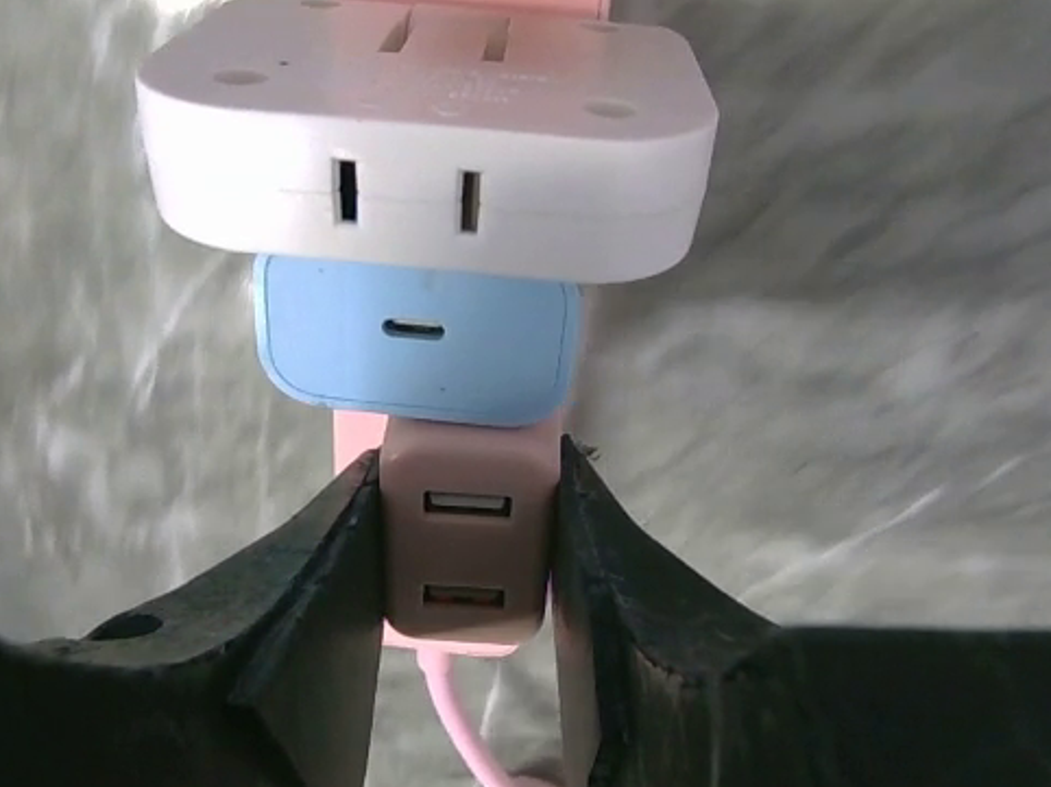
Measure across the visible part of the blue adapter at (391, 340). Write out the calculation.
True span ≈ 4.2 cm
Edges: (256, 328), (575, 358)
Span in pixels = √((575 − 256)² + (358 − 328)²) = 320 px
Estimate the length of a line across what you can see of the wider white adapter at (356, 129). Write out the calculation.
True span ≈ 6.0 cm
Edges: (140, 110), (707, 161)
Span in pixels = √((707 − 140)² + (161 − 110)²) = 569 px
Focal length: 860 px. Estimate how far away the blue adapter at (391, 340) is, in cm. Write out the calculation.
Depth = focal length × true span ÷ span in pixels = 860 × 4.2 ÷ 320 = 11.3 cm
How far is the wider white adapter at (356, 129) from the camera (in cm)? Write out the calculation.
Depth = focal length × true span ÷ span in pixels = 860 × 6.0 ÷ 569 = 9.1 cm
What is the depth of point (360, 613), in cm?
7.9
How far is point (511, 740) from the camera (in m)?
0.03
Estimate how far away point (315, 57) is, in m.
0.10
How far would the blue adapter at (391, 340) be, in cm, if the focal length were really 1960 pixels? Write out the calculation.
Depth = focal length × true span ÷ span in pixels = 1960 × 4.2 ÷ 320 = 25.7 cm
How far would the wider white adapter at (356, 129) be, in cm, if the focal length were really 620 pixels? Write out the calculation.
Depth = focal length × true span ÷ span in pixels = 620 × 6.0 ÷ 569 = 6.5 cm
